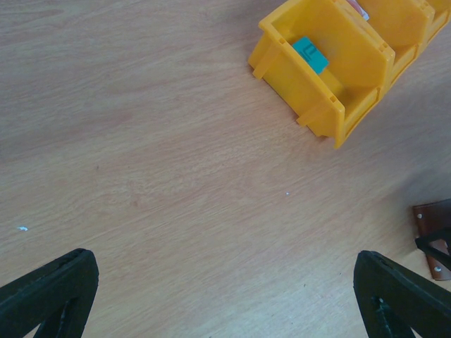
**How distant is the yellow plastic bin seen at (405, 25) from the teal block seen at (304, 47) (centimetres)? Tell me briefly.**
Estimated: 16.4 centimetres.

